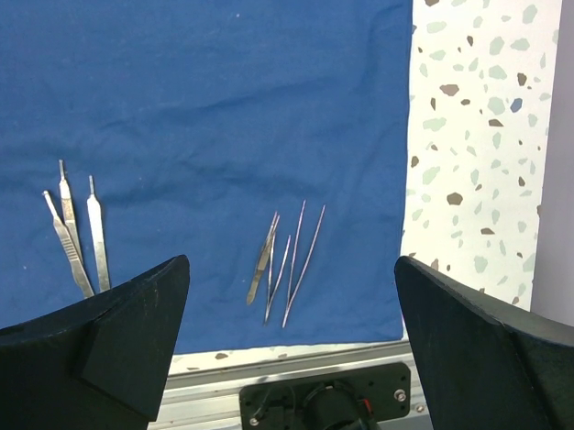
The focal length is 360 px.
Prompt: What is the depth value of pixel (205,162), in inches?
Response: Roughly 13.1 inches from the viewpoint.

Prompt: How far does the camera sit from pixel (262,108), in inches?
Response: Estimated at 13.1 inches.

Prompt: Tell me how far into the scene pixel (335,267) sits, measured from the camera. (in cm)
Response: Its depth is about 37.4 centimeters.

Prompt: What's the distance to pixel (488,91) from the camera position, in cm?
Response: Pixel (488,91) sits about 37.0 centimeters away.

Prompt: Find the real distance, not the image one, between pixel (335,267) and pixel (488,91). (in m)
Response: Straight line: 0.243 meters.

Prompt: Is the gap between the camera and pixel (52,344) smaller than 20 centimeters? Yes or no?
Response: Yes.

